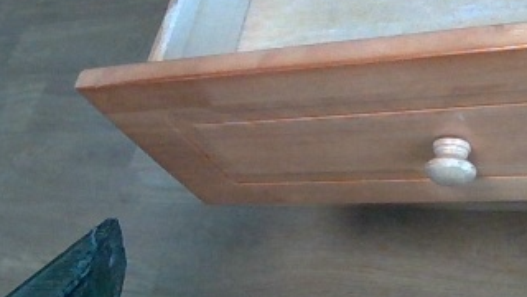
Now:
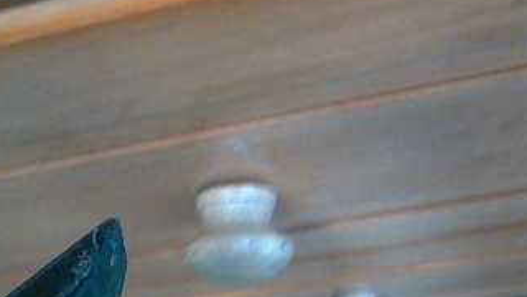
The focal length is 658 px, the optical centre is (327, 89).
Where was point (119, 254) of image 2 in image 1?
on the gripper
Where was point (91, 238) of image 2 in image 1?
on the gripper
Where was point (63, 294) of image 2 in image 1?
on the gripper
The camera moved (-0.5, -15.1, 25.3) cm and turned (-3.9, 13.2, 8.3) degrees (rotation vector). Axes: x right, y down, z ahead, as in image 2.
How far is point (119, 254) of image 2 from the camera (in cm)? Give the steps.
In image 1: it moves with the camera, so can't triangulate
Depth ≈ 9.7 cm
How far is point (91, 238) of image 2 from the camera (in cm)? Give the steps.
In image 1: it moves with the camera, so can't triangulate
Depth ≈ 9.1 cm
